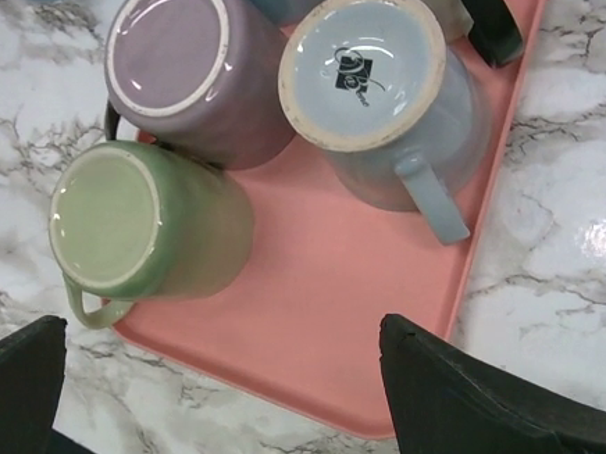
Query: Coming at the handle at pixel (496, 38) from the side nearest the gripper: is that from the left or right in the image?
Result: left
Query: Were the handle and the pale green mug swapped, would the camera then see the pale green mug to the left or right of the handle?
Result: right
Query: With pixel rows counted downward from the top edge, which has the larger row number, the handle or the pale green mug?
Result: the pale green mug
